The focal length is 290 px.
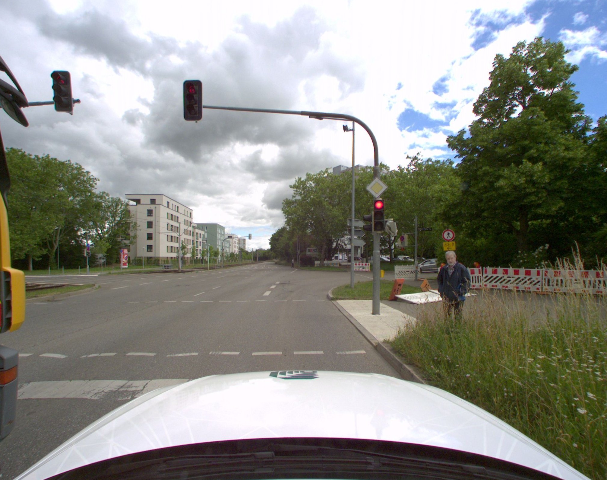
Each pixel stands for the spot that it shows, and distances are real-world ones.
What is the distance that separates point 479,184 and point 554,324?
1335 cm

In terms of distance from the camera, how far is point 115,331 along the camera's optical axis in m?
6.14

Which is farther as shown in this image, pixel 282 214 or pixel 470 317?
pixel 282 214

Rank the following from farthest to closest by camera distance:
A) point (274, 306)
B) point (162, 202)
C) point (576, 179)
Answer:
point (162, 202) > point (576, 179) > point (274, 306)

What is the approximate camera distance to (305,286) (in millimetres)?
16116

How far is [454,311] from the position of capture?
4562 mm

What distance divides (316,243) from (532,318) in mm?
48922

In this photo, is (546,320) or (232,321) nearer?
(546,320)

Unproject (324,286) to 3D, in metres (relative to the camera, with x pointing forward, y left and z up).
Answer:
(16.22, -1.11, -2.59)

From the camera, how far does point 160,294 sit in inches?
526

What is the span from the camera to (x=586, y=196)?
42.9 ft

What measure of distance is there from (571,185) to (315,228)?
33817mm

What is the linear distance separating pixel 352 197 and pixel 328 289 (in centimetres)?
461

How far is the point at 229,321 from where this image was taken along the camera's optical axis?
23.6 feet

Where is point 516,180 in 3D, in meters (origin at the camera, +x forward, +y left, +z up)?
(12.75, -8.72, 2.37)

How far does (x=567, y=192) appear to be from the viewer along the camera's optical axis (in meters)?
13.5

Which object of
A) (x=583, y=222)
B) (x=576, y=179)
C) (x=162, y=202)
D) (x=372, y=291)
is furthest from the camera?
(x=162, y=202)

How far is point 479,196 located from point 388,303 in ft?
30.0

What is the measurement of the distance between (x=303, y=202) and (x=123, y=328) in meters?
40.1

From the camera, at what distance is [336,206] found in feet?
151

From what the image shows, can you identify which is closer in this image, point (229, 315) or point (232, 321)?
point (232, 321)

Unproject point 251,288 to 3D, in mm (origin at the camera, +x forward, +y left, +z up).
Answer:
(15128, 2797, -2536)

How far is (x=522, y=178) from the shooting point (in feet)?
41.0
